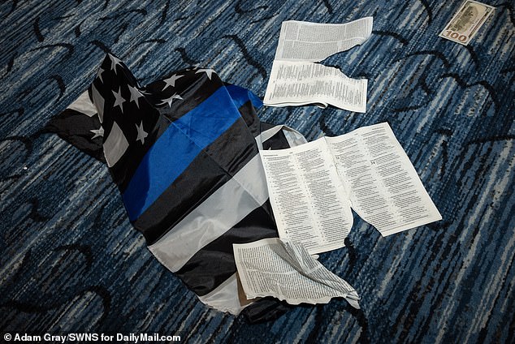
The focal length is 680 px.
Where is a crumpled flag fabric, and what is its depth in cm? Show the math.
Location: (185, 171)
Endpoints: (110, 54), (278, 315)
Apparent size = √((278 − 110)² + (315 − 54)²) = 310 px
Physical size ≈ 56.0 cm
Depth = focal length × physical size / apparent size = 680 × 56.0 / 310 = 122.8 cm
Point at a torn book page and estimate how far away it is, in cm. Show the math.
Location: (344, 187)
Endpoints: (268, 191), (421, 184)
Apparent size = √((421 − 268)² + (191 − 184)²) = 153 px
Physical size ≈ 28.0 cm
Depth = focal length × physical size / apparent size = 680 × 28.0 / 153 = 124.4 cm
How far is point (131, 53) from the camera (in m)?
1.54
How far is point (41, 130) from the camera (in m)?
1.44
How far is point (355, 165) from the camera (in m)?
1.28
